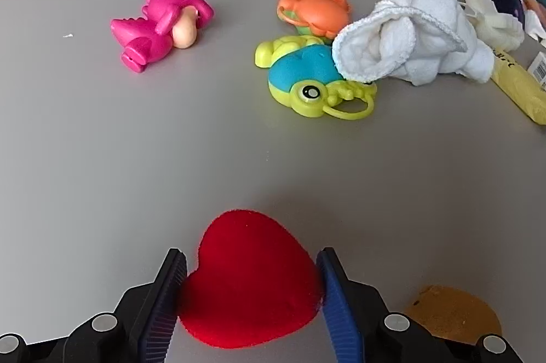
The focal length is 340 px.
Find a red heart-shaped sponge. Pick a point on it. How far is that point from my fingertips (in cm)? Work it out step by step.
Where the fingertips would meet: pixel (252, 271), depth ≈ 13.1 cm
Red heart-shaped sponge: pixel (252, 290), depth ≈ 10.0 cm
Forward = object depth - fingertip depth = 10.0 - 13.1 = -3.1 cm
Right of the fingertips ≈ 0.0 cm
Down from the fingertips ≈ -0.2 cm
Total distance = √(forward² + right² + down²) = √((-3.1)² + 0.0² + (-0.2)²) = 3.1 cm
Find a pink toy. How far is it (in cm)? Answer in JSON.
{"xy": [173, 13], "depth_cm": 17.5}
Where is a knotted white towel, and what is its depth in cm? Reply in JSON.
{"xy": [411, 43], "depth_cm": 12.9}
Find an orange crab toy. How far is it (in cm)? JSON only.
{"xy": [316, 11], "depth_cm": 19.3}
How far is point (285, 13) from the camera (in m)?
0.197
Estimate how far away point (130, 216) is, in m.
0.146
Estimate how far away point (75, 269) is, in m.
0.131
